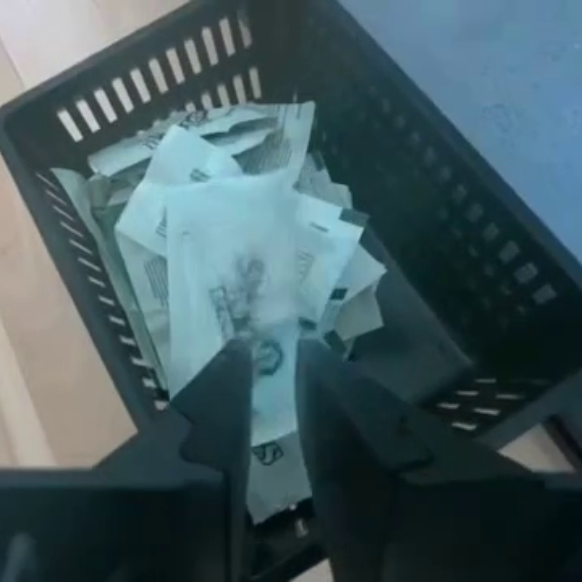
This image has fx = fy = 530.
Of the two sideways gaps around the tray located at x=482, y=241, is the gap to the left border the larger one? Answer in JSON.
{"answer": "yes"}

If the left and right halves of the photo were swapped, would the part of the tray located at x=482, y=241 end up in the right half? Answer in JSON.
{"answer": "no"}

